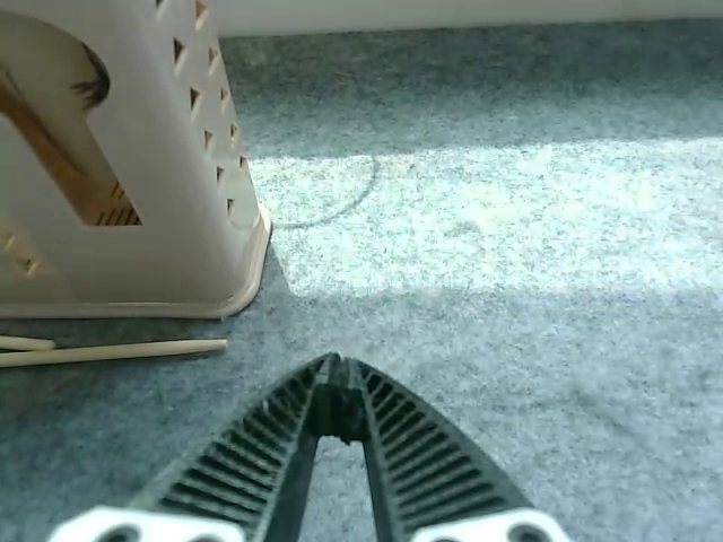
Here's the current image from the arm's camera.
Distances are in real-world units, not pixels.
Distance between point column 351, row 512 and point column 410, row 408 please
About 0.091 meters.
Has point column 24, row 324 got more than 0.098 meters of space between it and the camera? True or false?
true
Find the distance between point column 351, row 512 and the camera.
Somewhere near 0.174 meters.
